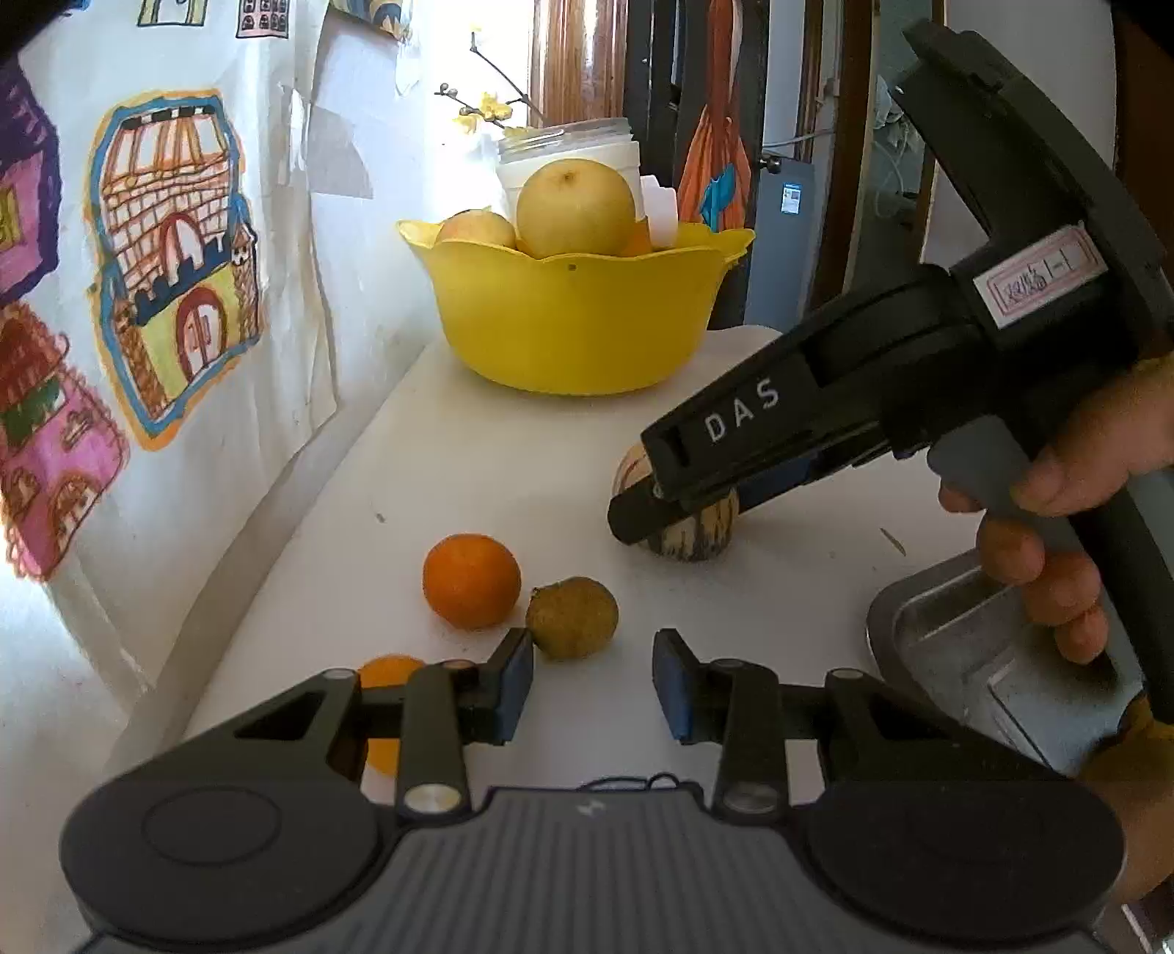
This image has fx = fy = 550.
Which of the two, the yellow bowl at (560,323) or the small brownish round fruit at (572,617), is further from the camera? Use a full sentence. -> When the yellow bowl at (560,323) and the small brownish round fruit at (572,617) are compared by camera distance, the farther is the yellow bowl.
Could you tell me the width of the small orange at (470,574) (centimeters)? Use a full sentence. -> The real-world width of the small orange at (470,574) is close to 3.2 centimeters.
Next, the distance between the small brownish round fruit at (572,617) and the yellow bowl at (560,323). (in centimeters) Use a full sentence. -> The Euclidean distance from the small brownish round fruit at (572,617) to the yellow bowl at (560,323) measures 16.1 centimeters.
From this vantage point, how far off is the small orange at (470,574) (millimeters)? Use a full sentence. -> Measured from the camera, the small orange at (470,574) is 167 millimeters away.
